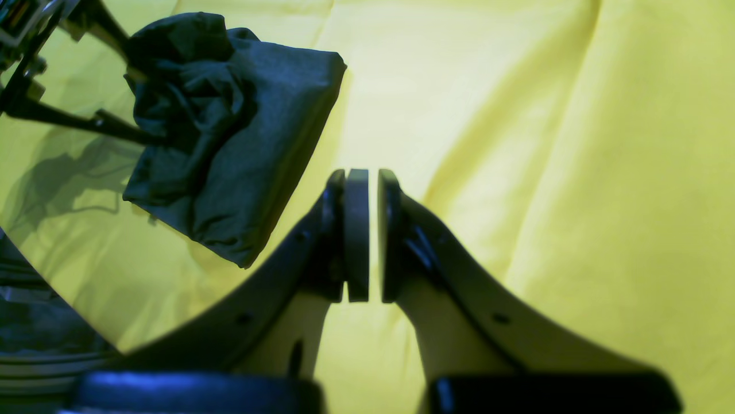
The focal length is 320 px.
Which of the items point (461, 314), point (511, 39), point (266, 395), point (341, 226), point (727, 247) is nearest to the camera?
point (266, 395)

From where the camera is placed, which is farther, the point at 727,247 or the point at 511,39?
the point at 511,39

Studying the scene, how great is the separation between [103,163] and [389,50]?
1.161ft

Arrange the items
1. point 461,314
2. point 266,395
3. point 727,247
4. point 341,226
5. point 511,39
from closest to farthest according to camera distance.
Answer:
point 266,395 → point 461,314 → point 341,226 → point 727,247 → point 511,39

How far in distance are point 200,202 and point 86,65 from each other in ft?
1.118

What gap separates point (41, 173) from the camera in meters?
0.395

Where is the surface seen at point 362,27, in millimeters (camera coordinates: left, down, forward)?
(6, -179, 312)

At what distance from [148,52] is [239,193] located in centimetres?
15.1

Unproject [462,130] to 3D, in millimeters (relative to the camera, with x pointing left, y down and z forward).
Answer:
(-76, -62, 256)

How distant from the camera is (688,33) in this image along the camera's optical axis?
228mm

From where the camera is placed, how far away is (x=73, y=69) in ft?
1.423

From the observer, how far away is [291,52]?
0.298 meters

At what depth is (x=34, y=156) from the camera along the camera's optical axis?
1.339ft

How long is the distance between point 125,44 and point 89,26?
1.06 inches

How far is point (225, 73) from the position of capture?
26.2 cm

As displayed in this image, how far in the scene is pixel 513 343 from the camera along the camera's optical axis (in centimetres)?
5.3

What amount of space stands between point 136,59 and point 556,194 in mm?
364

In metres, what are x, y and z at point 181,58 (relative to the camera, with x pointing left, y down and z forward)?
(0.164, -0.131, 0.275)

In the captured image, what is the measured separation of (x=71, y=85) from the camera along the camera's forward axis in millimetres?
426

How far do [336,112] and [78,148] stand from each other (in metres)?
0.345

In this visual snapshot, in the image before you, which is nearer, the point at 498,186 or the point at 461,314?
the point at 461,314

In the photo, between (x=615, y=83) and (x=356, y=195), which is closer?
(x=356, y=195)

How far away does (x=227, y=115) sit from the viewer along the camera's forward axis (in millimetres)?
268
